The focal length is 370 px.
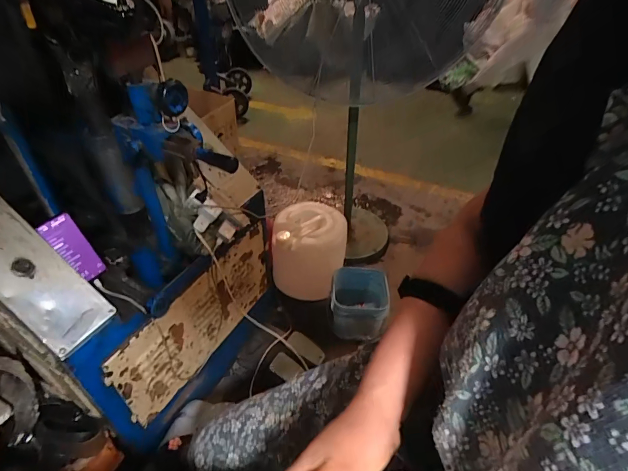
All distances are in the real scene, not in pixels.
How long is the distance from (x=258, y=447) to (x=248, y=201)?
26.88 inches

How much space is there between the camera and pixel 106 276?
0.818m

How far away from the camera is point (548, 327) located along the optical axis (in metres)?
0.222

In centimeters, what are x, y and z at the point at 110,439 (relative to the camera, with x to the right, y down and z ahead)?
(-48.6, 48.5, 83.7)

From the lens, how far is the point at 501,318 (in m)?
0.243

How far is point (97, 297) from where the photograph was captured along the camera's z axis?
2.348ft

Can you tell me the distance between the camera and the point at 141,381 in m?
0.845

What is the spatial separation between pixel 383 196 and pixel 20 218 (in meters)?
1.903

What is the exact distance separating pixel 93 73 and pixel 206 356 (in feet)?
2.538

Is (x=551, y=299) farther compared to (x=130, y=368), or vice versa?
(x=130, y=368)

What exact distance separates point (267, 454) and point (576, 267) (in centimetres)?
43.1

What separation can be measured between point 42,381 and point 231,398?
0.596 m

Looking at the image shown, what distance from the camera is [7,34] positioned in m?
0.569

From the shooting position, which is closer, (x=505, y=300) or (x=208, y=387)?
(x=505, y=300)

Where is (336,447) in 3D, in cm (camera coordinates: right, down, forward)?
(1.8, 17.3, 30.0)

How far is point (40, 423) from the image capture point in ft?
2.367

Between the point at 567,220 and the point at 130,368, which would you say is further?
the point at 130,368

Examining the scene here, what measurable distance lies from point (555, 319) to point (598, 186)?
0.076 m

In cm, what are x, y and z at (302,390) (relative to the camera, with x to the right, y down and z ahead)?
(-1.7, 21.5, 50.9)

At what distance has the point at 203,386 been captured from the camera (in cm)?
124.7

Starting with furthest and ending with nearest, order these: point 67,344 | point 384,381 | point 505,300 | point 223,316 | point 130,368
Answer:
point 223,316 > point 130,368 > point 67,344 > point 384,381 > point 505,300

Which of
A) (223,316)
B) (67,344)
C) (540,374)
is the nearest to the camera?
(540,374)

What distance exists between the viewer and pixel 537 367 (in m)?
0.226
